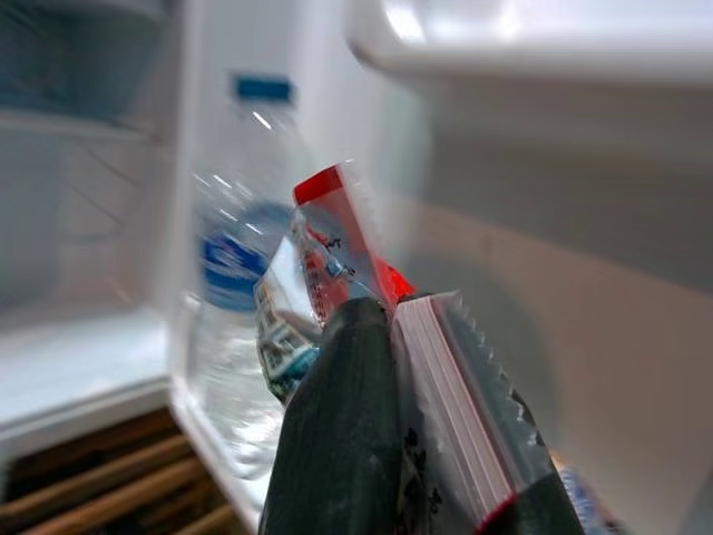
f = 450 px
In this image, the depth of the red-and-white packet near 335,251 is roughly 0.110 metres.
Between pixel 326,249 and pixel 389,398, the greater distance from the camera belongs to pixel 326,249.
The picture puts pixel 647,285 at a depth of 0.169 metres.
